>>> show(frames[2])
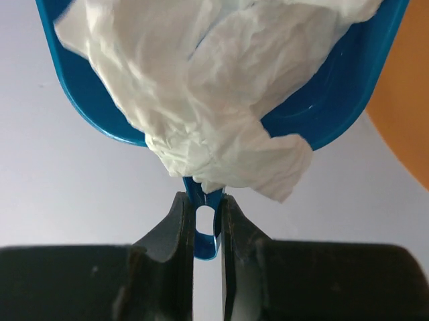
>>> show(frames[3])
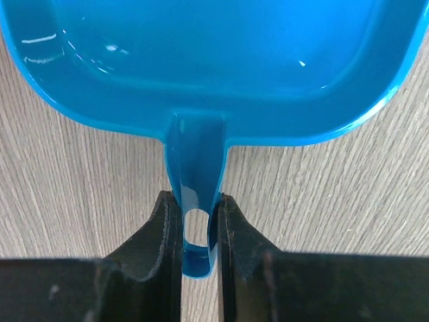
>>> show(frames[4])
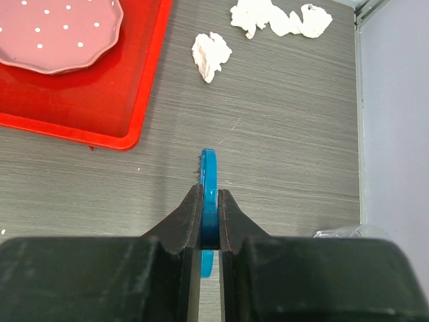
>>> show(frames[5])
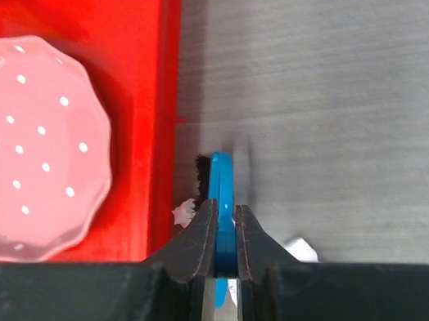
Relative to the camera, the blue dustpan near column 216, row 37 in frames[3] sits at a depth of 11.6 cm.
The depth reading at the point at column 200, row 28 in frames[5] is 26.3 cm.
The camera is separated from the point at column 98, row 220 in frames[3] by 20.1 cm.
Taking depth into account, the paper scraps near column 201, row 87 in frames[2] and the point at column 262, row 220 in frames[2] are 21.6 cm apart.
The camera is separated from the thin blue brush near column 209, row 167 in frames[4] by 12.9 cm.
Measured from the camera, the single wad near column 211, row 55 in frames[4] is 41.6 cm away.
